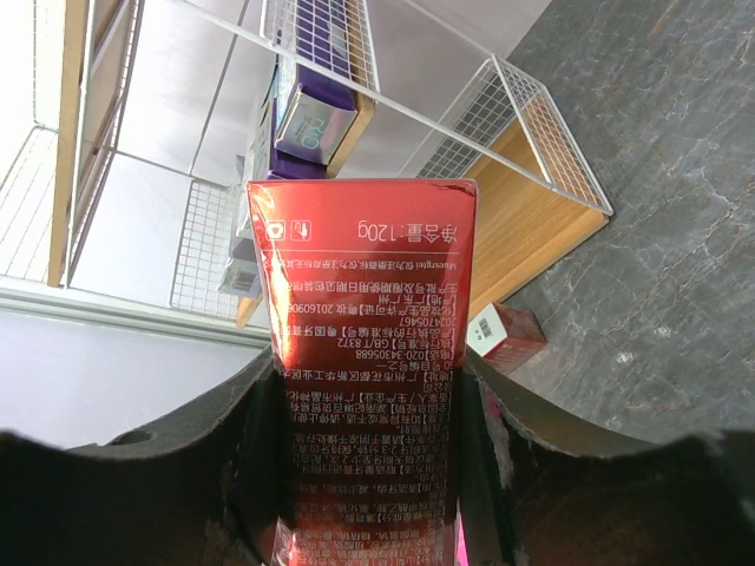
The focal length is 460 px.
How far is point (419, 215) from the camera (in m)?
0.11
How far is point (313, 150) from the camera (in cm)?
30.1
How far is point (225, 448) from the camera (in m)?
0.07
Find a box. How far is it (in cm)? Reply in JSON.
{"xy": [504, 335], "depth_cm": 41.2}
